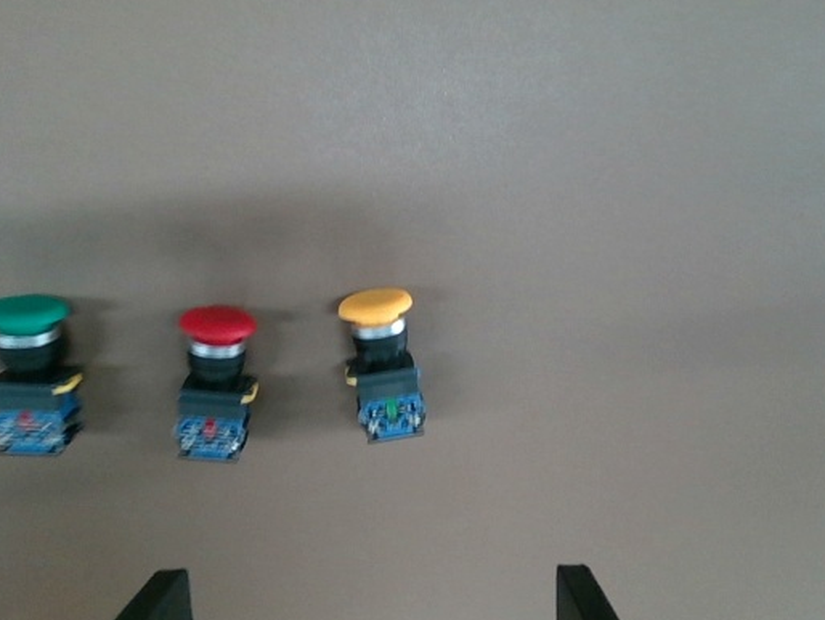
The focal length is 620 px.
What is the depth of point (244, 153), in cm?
31.3
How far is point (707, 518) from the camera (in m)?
0.416
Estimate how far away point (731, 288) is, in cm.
36.6
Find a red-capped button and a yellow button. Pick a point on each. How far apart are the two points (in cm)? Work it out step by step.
Red-capped button: pixel (215, 325), depth: about 31.8 cm
Yellow button: pixel (381, 307), depth: about 32.4 cm
Difference across the image: about 8.5 cm
Depth difference = 32.4 - 31.8 = 0.6 cm
Distance = sqrt(difference across the image^2 + depth difference^2) = sqrt(8.5^2 + 0.6^2) = 8.5 cm
